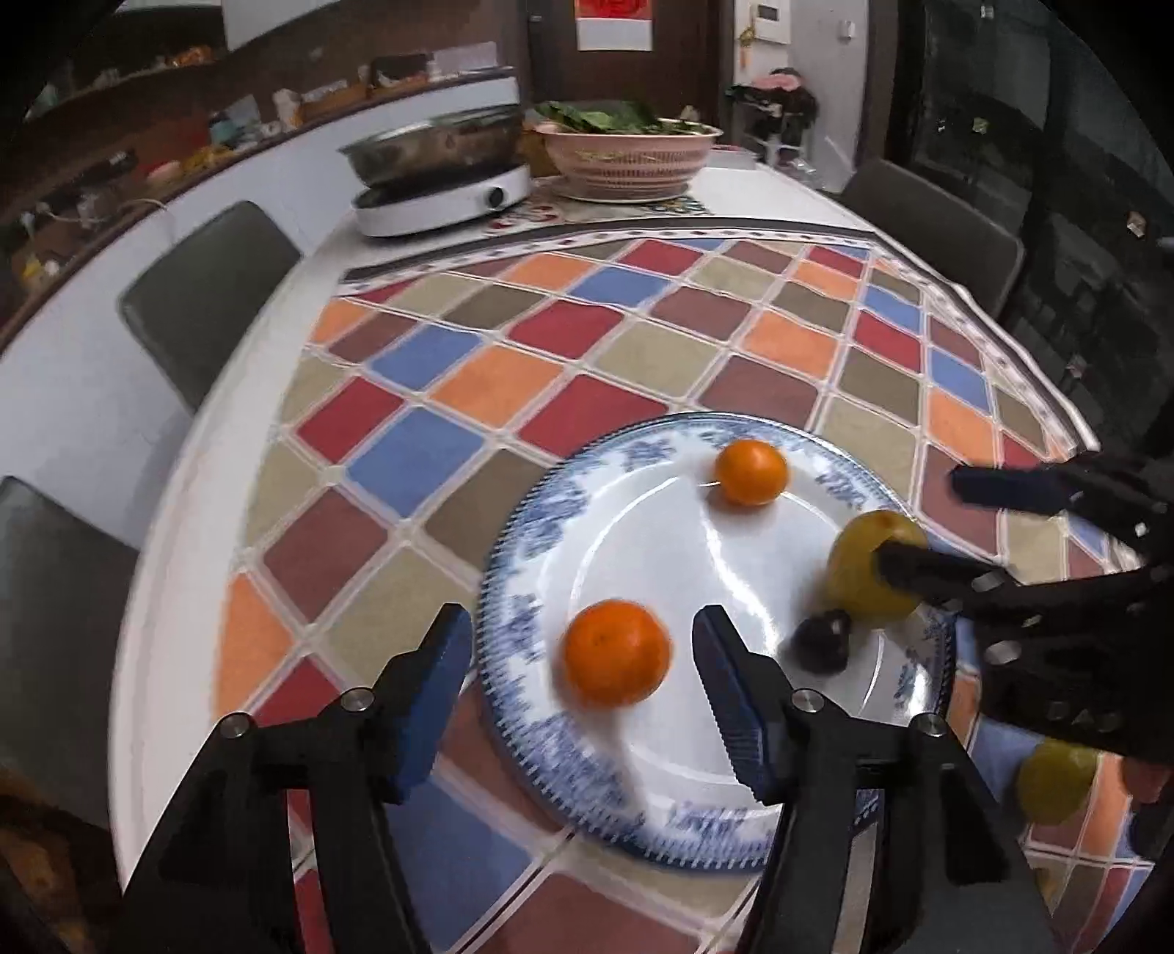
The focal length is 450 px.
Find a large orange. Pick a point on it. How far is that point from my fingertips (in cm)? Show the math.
Where the fingertips would meet: at (581, 616), depth ≈ 13.1 cm
Large orange: at (617, 650), depth ≈ 14.4 cm
Forward = object depth - fingertip depth = 14.4 - 13.1 = 1.3 cm
Right of the fingertips ≈ 1.2 cm
Down from the fingertips ≈ 1.5 cm
Total distance = sqrt(forward^2 + right^2 + down^2) = sqrt(1.3^2 + 1.2^2 + 1.5^2) = 2.3 cm
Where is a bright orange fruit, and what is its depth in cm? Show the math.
Pixel: (752, 475)
Edge pixels: (735, 441), (768, 502)
Span in pixels = sqrt((768 - 735)^2 + (502 - 441)^2) = 69 px
True span ≈ 3.2 cm
Depth = focal length * true span / span in pixels = 450 * 3.2 / 69 = 20.9 cm
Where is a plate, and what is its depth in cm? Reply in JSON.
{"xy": [629, 518], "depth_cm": 21.0}
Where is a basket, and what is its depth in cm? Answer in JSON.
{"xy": [605, 166], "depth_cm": 42.9}
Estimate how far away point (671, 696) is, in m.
0.16
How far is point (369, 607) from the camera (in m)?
0.19
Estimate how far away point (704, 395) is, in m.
0.27
